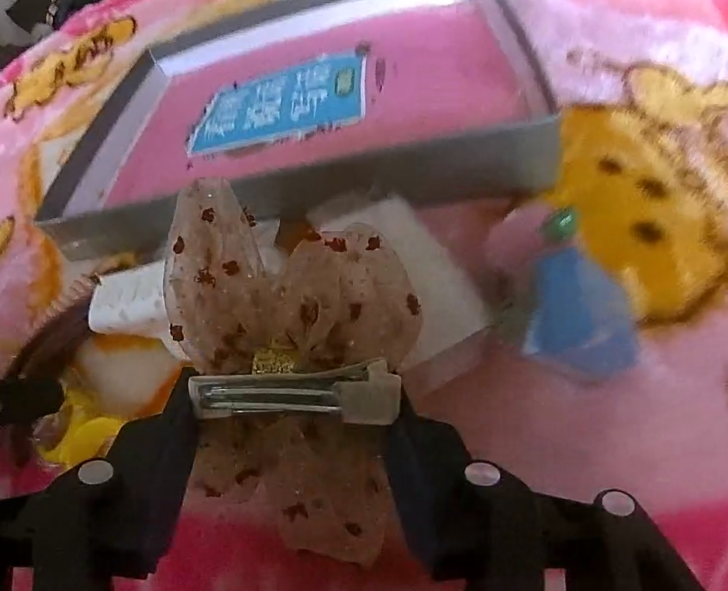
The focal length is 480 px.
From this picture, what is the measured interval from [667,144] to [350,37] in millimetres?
245

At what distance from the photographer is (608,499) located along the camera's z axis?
2.95 inches

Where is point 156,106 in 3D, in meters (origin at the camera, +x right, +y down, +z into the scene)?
(-0.178, -0.166, 0.364)

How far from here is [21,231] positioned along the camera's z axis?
1.048 ft

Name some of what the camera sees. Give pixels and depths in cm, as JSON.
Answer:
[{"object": "blue tag", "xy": [577, 324], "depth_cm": 12.5}]

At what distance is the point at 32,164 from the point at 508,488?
19.17 inches

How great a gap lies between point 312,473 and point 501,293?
0.092m

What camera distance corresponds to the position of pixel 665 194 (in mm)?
181

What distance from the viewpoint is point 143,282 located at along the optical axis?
0.185 meters

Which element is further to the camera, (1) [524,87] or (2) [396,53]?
(2) [396,53]

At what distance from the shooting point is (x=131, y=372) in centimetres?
20.4

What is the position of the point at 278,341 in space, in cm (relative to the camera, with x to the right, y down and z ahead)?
(-2.0, 1.1, 10.9)

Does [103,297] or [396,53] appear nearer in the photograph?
[103,297]

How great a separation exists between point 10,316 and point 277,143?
21.3 centimetres

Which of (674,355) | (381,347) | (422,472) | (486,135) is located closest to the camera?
(422,472)

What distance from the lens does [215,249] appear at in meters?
0.115

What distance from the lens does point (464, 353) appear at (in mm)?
169

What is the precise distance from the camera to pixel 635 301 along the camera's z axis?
160 mm
